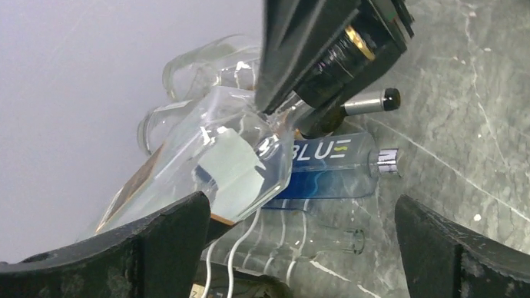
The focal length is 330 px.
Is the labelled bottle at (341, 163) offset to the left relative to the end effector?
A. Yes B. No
B. No

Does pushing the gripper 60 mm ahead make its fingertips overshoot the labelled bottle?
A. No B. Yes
A. No

